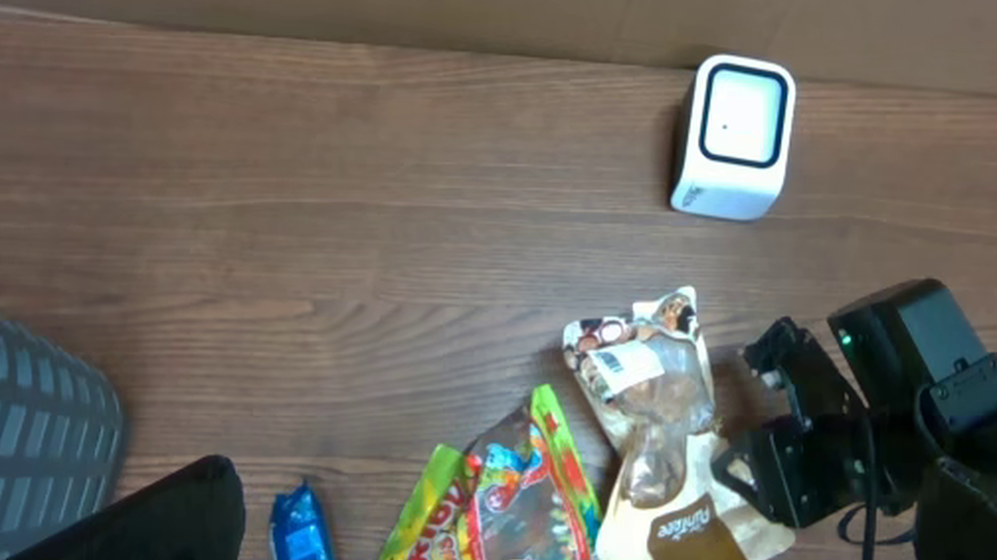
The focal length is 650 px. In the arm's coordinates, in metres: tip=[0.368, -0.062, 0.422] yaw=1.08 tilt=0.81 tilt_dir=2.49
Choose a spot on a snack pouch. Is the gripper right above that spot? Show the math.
Snack pouch: at (497, 525)
Going straight down, the gripper lands at: (479, 495)
Gap right in the image: about 0.013 m
Gap up in the image: about -0.019 m
Image right, in the arm's axes = (cos(yaw), sin(yaw)) = (cos(1.08), sin(1.08)) = (0.471, 0.882)
Image up, in the arm's axes = (-sin(yaw), cos(yaw)) = (-0.882, 0.471)
Move = gap right * image right + gap up * image up = 0.013 * (0.471, 0.882) + (-0.019) * (-0.882, 0.471) = (0.023, 0.003) m
New position = tip + move = (0.368, -0.062) + (0.023, 0.003) = (0.391, -0.059) m
Distance to move = sqrt(0.023^2 + 0.003^2) = 0.023 m
Lined up (within 0.02 m)? 0.023 >= 0.02, so no
